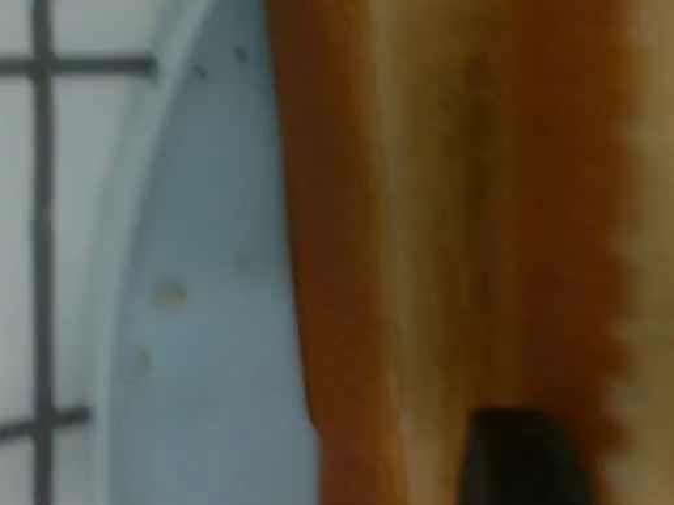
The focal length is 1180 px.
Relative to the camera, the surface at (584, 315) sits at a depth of 12.2 centimetres.
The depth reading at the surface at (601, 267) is 12.1 centimetres.
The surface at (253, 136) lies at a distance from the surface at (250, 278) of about 1.7 centimetres.
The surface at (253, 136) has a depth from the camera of 14.1 centimetres.
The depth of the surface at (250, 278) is 14.5 centimetres.
